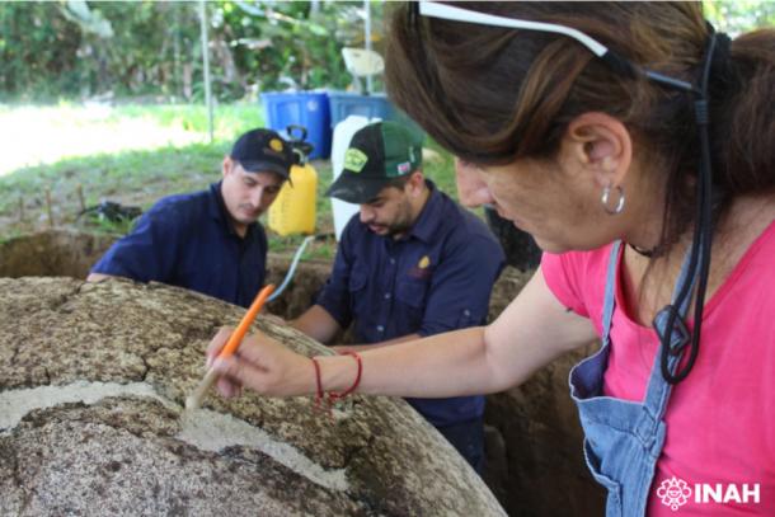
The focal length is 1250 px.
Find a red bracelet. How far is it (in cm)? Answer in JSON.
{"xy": [318, 382], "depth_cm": 172.2}
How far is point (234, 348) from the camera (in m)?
1.651
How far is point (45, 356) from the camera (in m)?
1.782
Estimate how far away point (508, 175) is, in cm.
151.6
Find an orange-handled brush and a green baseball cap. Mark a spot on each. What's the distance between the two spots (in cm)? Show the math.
Orange-handled brush: at (230, 347), depth ≈ 164.5 cm
Green baseball cap: at (376, 161), depth ≈ 240.1 cm
Offset in the image plane ≈ 35.6 cm
Depth offset = 240.1 − 164.5 = 75.6 cm
Distance = √(offset in the image plane² + depth offset²) = √(35.6² + 75.6²) = 83.6 cm
